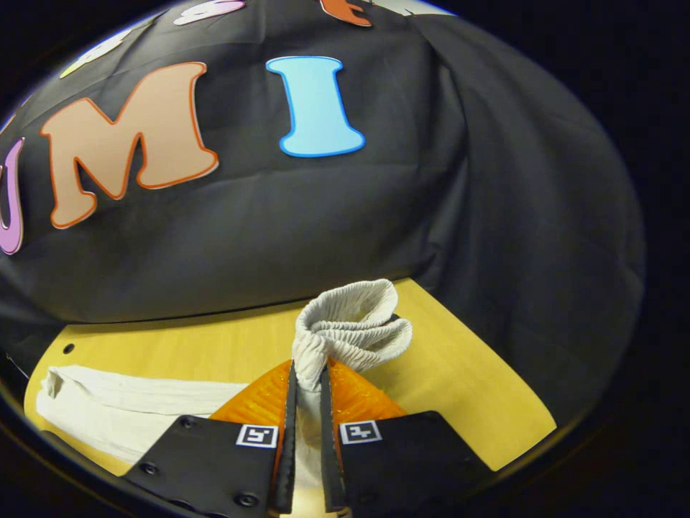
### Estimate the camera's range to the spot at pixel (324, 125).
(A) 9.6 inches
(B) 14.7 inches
B

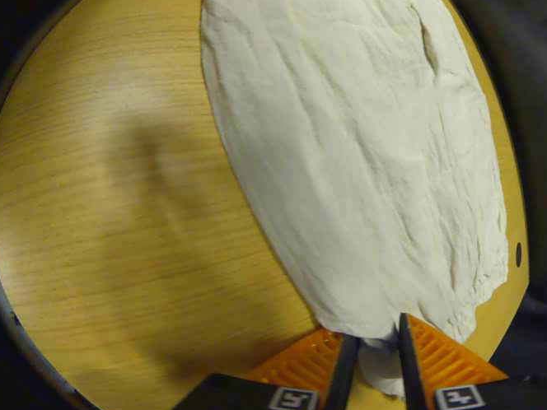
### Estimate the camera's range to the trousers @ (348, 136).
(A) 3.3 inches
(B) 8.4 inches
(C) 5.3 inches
C

